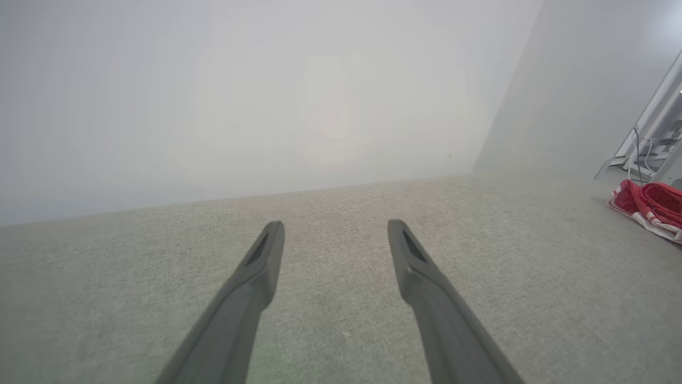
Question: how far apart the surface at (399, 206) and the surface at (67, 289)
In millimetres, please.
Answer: 266mm

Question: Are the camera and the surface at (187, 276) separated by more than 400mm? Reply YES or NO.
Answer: NO

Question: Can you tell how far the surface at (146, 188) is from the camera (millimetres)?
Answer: 367mm

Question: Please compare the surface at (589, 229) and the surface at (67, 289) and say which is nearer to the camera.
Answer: the surface at (67, 289)

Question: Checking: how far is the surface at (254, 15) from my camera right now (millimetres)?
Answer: 319mm

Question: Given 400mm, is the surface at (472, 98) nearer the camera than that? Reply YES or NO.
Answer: NO

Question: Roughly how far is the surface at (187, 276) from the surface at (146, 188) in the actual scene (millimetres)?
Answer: 264mm

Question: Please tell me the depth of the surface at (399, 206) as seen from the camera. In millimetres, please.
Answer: 265mm

